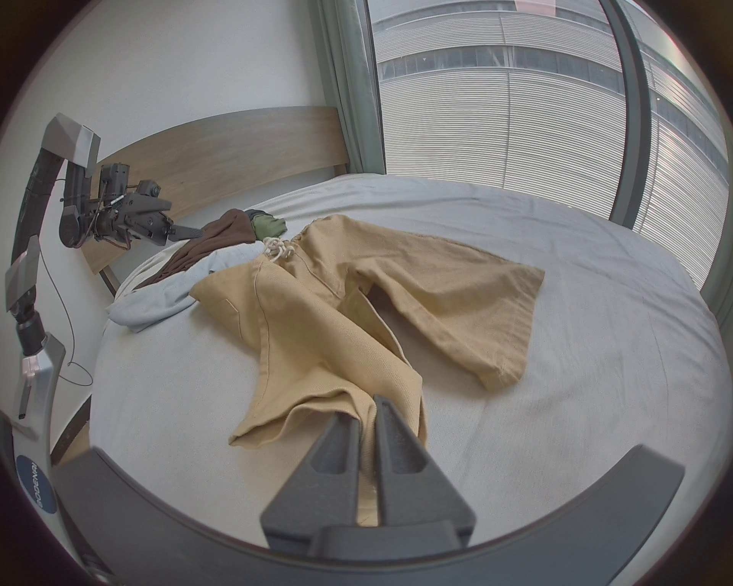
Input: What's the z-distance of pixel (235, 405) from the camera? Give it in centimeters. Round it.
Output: 15 cm
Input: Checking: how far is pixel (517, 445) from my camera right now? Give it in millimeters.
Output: 98 mm
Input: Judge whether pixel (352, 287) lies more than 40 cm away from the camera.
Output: nope
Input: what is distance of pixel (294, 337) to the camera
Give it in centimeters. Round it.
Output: 15 cm
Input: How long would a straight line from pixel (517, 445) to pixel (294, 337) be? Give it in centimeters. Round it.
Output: 19 cm
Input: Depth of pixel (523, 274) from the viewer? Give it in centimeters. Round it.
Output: 22 cm
